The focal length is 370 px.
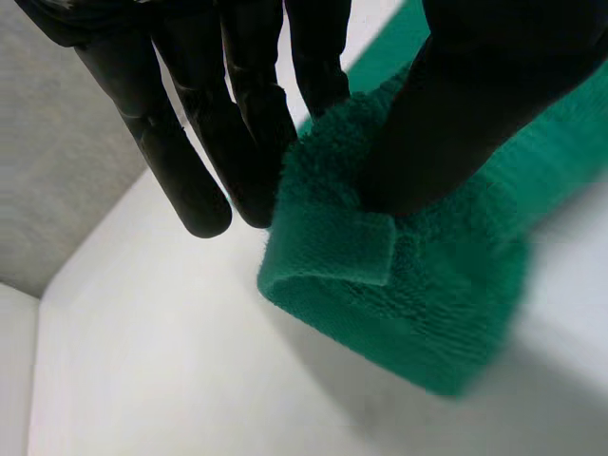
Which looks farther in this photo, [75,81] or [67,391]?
[75,81]

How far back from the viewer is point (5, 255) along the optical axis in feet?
1.850

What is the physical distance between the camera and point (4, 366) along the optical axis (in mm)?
418

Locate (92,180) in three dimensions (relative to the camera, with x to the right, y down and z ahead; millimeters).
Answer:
(-338, -80, 590)

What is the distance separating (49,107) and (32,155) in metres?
0.074

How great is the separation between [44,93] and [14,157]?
0.101m

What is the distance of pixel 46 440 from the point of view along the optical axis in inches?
14.06

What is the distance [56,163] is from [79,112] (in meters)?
0.085

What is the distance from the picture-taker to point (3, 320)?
1.584ft

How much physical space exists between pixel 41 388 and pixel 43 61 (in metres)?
0.427

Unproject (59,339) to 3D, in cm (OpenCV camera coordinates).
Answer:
(-30.7, 13.6, 46.2)

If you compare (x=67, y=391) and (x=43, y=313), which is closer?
(x=67, y=391)

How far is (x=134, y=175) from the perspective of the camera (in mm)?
618

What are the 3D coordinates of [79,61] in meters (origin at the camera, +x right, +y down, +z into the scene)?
(-0.324, -0.244, 0.531)

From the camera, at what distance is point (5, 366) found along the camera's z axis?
16.49 inches

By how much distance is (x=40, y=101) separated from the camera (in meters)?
0.523

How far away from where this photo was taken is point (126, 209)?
577 mm

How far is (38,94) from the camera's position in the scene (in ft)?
1.703

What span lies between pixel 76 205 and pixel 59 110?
0.475 ft

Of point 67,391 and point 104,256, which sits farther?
point 104,256

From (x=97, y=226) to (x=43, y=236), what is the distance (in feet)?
0.252
